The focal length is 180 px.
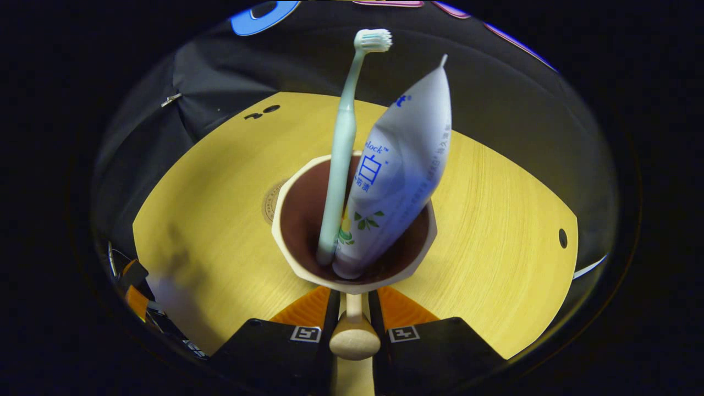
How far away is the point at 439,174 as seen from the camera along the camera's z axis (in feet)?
0.175

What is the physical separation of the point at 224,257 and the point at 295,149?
24.0 centimetres

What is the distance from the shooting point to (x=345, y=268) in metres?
0.101

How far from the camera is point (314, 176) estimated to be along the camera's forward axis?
0.318 feet

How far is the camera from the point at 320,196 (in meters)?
0.106

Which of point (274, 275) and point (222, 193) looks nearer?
point (274, 275)

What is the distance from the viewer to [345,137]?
0.263 feet

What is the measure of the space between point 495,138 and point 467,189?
0.186 metres

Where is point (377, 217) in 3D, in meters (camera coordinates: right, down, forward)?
(0.011, 0.007, 0.075)

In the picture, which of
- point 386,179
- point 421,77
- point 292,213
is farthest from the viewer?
point 421,77

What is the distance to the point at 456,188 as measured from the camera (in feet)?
0.782

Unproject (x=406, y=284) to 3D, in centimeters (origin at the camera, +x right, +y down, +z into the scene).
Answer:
(6.0, 10.3, 17.1)

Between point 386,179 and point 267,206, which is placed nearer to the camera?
point 386,179

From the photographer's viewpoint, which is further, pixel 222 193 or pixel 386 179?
pixel 222 193

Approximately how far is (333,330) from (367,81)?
473mm

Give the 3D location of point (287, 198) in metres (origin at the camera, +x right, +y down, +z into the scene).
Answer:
(-0.034, -0.003, 0.087)

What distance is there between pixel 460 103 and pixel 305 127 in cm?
32.9

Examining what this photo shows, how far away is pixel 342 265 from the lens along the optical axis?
101mm

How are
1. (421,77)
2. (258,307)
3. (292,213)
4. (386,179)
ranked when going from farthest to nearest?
1. (421,77)
2. (258,307)
3. (292,213)
4. (386,179)

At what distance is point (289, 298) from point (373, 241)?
0.154 meters

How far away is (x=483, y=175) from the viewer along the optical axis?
25.1cm

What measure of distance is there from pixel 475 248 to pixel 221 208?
38.8cm

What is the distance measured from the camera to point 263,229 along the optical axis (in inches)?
8.49
